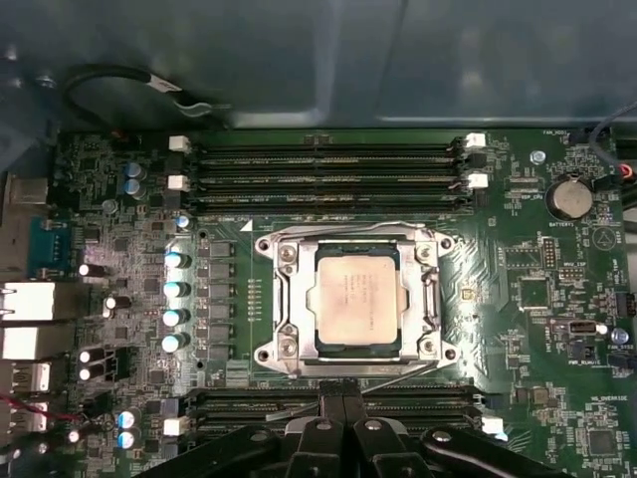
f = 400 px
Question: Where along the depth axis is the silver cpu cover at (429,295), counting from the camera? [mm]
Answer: approx. 196 mm

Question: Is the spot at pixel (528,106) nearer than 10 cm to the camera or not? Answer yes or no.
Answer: no

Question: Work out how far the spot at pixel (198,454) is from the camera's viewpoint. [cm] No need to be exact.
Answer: approx. 10 cm

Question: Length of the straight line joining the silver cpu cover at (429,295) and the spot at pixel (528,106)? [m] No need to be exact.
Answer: approx. 0.10 m

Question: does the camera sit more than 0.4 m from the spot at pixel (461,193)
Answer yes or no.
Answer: no

